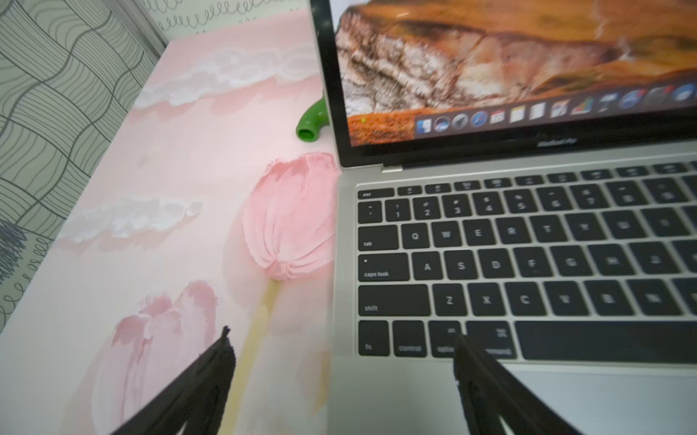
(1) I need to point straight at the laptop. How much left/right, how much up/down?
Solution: Right by 0.110 m, up by 0.069 m
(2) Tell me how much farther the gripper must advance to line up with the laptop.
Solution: About 0.104 m
